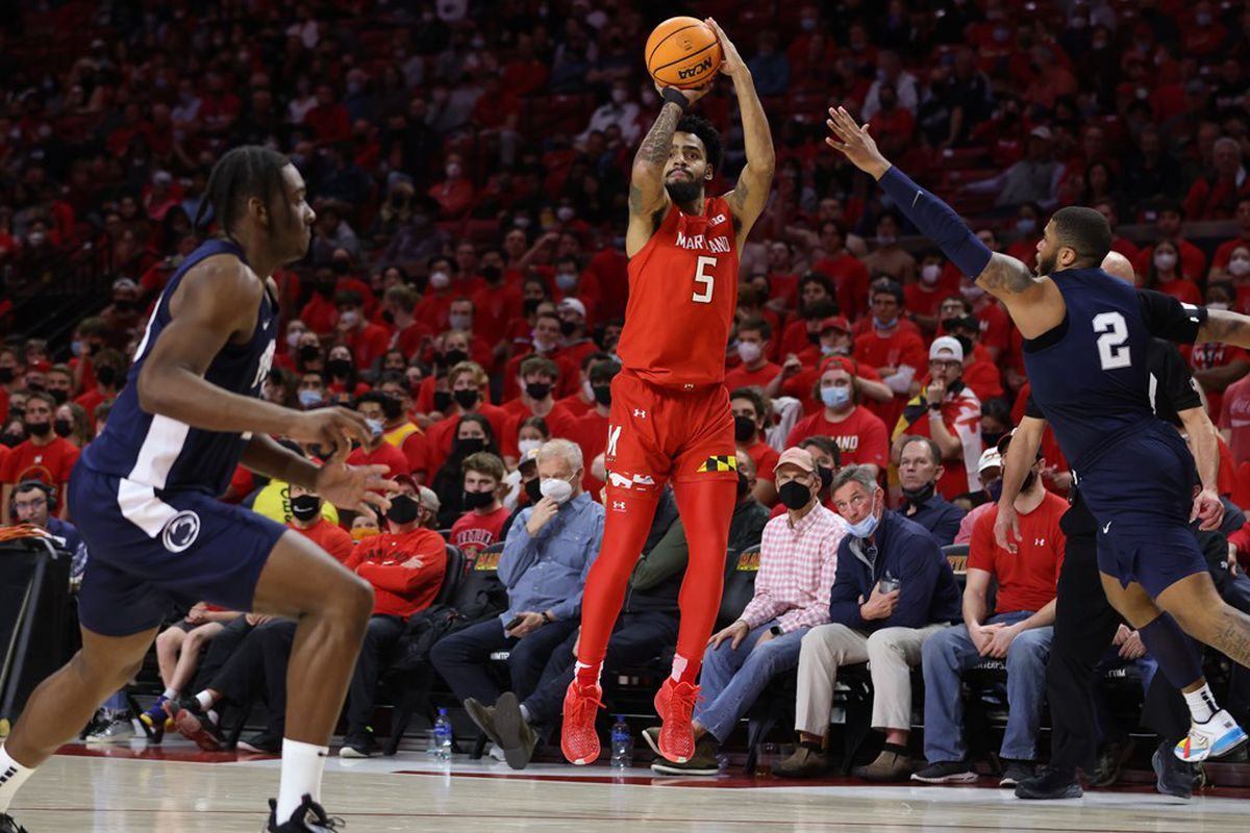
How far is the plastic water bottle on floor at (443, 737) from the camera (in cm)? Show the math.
Opposite edges: (442, 708), (442, 761)
True size: about 31.3 cm
Size in the image = 761 - 708 = 53 px
Focal length: about 3290 px
Distance = focal length * true size / size in the image = 3290 * 31.3 / 53 = 1943.0 cm
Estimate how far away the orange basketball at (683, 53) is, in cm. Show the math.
Opposite edges: (644, 55), (723, 55)
True size: about 31.8 cm
Size in the image = 723 - 644 = 79 px
Distance = focal length * true size / size in the image = 3290 * 31.8 / 79 = 1324.3 cm
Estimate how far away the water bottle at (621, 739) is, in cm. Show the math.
Opposite edges: (621, 715), (621, 770)
True size: about 30.3 cm
Size in the image = 770 - 715 = 55 px
Distance = focal length * true size / size in the image = 3290 * 30.3 / 55 = 1812.5 cm
